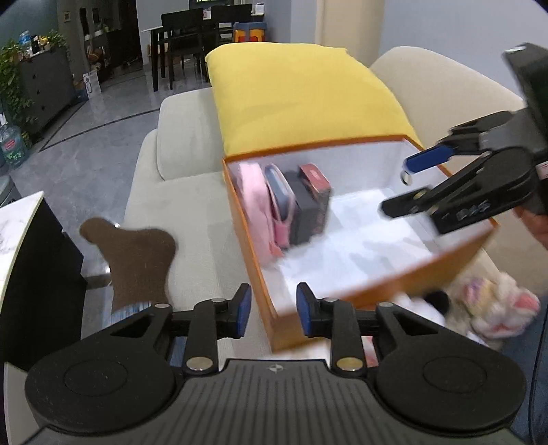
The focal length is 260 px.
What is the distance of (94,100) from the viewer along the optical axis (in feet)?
7.591

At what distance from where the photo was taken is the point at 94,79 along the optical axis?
2.345 meters

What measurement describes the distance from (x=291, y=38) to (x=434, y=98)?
5.472 ft

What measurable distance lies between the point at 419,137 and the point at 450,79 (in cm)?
17.8

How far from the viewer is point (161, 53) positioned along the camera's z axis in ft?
7.370

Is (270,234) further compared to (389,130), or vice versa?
(389,130)

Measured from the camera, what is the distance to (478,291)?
0.804ft

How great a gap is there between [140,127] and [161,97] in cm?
68.9

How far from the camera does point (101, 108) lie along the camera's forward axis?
6.684ft

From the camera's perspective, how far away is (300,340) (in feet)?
0.751

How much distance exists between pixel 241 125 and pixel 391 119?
323mm

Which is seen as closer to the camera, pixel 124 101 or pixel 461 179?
pixel 461 179

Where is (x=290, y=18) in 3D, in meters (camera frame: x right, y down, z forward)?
(0.125, -1.645, 1.474)

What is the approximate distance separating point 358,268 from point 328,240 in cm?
6.0

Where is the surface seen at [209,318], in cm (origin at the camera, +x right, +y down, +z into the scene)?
(-2.4, 3.2, 8.7)

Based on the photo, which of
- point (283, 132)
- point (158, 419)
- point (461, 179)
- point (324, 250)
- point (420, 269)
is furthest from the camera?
point (283, 132)

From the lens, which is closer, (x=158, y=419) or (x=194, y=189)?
(x=158, y=419)

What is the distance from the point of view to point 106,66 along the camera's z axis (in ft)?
9.969

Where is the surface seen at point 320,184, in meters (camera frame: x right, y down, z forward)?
(0.056, -0.057, 0.307)

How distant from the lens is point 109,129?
5.329ft

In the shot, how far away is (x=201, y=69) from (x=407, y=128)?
2.898m

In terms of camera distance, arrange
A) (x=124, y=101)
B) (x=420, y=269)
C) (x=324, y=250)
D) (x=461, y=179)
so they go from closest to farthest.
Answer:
(x=461, y=179), (x=420, y=269), (x=324, y=250), (x=124, y=101)

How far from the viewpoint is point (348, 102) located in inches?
17.96
